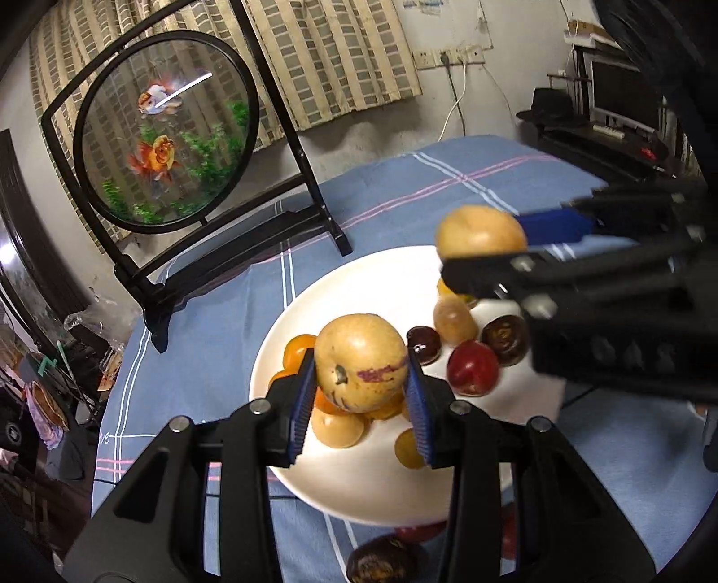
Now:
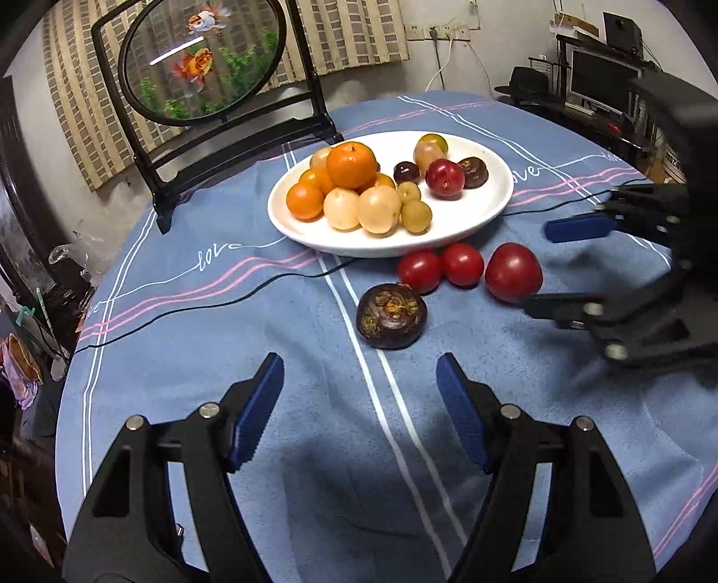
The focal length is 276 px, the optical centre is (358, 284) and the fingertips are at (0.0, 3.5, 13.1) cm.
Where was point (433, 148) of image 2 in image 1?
[457, 315]
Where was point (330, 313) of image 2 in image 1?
[324, 552]
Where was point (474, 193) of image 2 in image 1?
[514, 375]
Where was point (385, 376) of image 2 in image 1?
out of view
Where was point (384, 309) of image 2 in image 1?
[372, 575]
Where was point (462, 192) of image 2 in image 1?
[498, 376]
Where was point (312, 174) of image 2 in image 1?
[300, 347]
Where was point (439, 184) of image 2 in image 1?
[464, 386]
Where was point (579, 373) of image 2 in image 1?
out of view
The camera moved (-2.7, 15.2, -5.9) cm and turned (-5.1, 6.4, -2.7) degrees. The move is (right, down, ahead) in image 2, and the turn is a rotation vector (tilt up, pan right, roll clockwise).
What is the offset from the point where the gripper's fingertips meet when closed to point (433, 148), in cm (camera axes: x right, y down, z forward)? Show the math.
Match in image 1: (457, 315)
Lens distortion: too large to triangulate
Estimated depth ~ 25.9 cm
Right of the camera ~ 7.8 cm
Down from the camera ~ -14.4 cm
Offset = (right, down, depth) - fingertips = (7.8, -14.4, 25.9) - (0.0, 3.5, 13.1) = (7.8, -17.9, 12.8) cm
Would closing now pinch that exact spot? no
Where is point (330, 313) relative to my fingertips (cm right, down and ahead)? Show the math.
Match in image 1: (324, 552)
Lens distortion: too large to triangulate
Estimated depth ~ 19.7 cm
Right of the camera = (x - centre x) * depth / focal length = (330 - 358) * 19.7 / 276 = -2.0 cm
Down from the camera = (y - centre y) * depth / focal length = (313 - 284) * 19.7 / 276 = 2.1 cm
Offset = (right, down, depth) - fingertips = (-2.0, 2.1, 19.7) - (0.0, 3.5, 13.1) = (-2.0, -1.4, 6.6) cm
Would closing now pinch that exact spot? no
